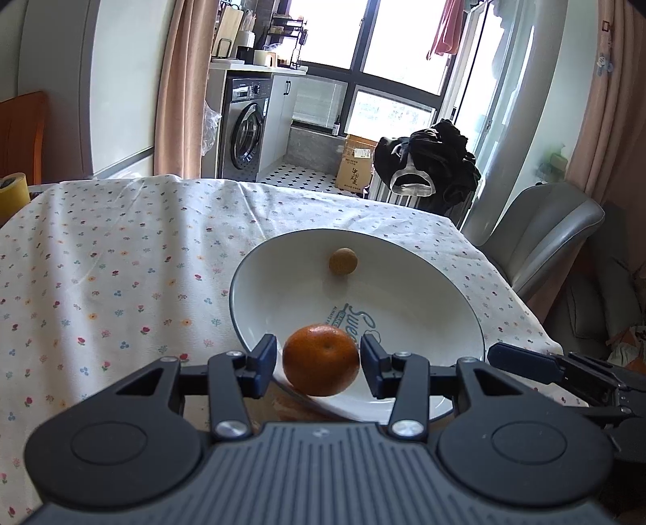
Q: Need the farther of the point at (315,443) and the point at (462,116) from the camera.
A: the point at (462,116)
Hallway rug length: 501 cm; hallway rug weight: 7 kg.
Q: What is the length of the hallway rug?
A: 501 cm
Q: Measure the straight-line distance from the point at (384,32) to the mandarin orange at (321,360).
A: 2.84 m
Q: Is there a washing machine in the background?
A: Yes, there is a front-loading washing machine in the background.
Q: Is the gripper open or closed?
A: Open
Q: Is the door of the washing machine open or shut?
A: Shut
